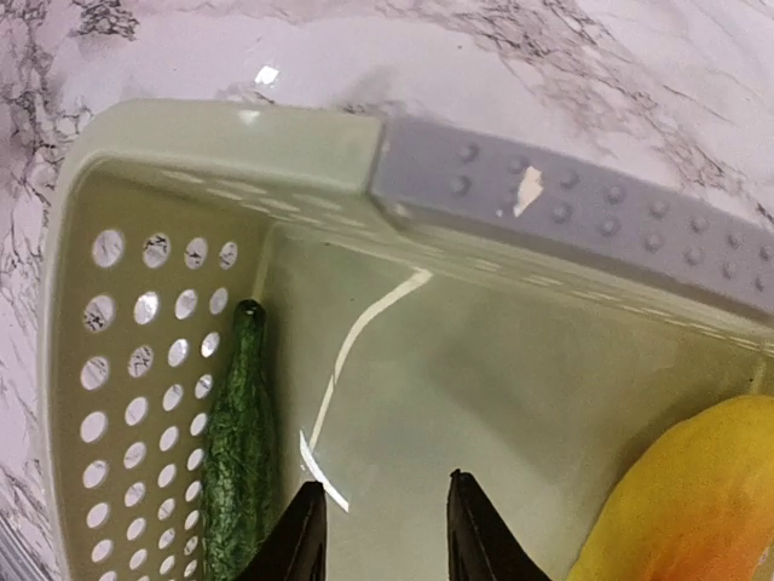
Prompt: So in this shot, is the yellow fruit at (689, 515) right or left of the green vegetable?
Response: right

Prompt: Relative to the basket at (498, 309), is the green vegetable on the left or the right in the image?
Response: left

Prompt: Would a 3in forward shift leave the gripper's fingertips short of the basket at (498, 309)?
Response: no

